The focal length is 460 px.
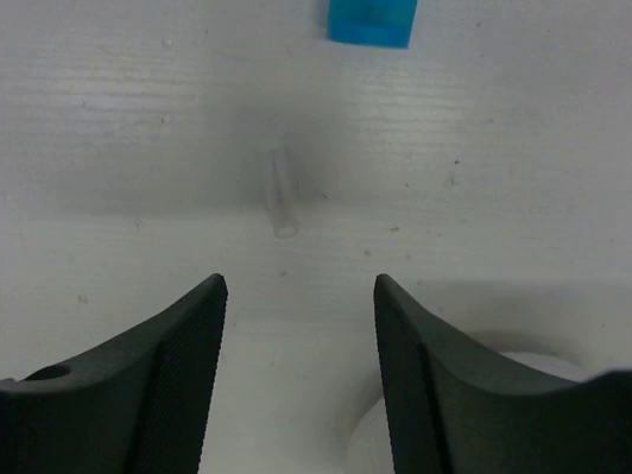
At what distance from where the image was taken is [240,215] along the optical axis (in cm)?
18.3

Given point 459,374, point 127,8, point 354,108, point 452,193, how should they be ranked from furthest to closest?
1. point 452,193
2. point 354,108
3. point 127,8
4. point 459,374

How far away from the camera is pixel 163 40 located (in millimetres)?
147

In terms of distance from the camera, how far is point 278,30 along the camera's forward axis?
0.15 metres

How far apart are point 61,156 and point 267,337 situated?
11.6 centimetres

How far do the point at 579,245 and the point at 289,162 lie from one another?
133mm

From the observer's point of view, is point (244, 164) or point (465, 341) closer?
point (465, 341)

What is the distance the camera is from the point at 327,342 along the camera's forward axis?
224 mm

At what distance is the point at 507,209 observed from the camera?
19.0 centimetres

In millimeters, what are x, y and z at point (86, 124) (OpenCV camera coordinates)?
(-80, -39, 160)

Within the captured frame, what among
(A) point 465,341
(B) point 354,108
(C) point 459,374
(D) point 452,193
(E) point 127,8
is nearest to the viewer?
(C) point 459,374

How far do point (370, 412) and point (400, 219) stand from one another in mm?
102

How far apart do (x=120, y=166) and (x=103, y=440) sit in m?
0.12

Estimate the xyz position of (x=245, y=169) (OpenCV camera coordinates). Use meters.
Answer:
(-0.026, -0.025, 0.173)

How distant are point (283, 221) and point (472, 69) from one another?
8.9cm

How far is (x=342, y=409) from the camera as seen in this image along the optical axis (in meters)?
0.25

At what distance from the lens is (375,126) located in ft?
0.55

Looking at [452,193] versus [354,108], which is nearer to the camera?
[354,108]

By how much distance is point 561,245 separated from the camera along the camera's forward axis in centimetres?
20.2

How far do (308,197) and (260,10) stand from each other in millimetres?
68

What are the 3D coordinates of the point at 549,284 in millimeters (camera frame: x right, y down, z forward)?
(108, 22, 213)

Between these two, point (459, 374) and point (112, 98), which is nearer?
point (459, 374)

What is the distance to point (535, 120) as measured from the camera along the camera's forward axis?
0.557 feet
